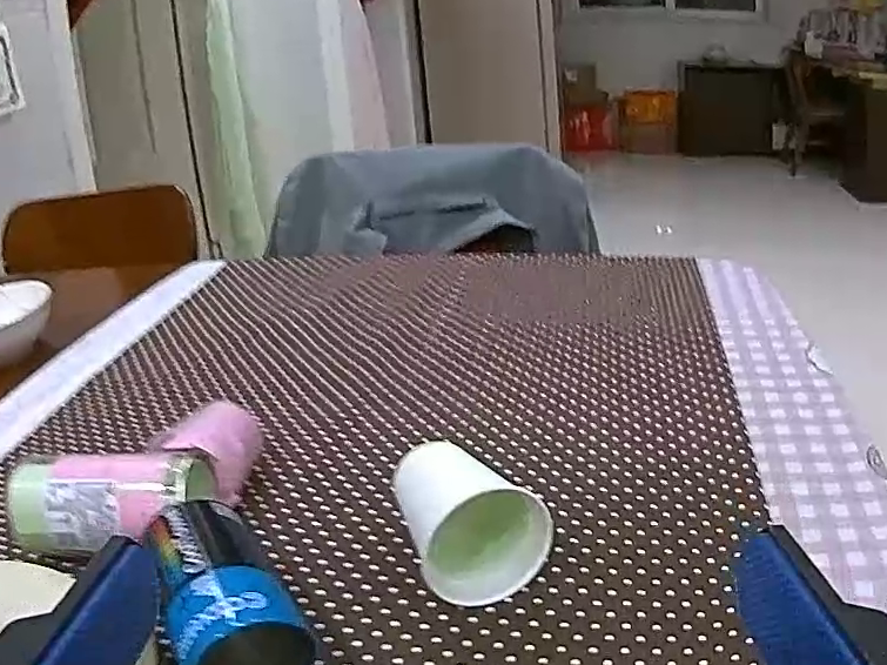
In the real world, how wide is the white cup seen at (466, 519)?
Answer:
9.9 cm
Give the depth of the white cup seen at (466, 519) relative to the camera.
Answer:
39.4 cm
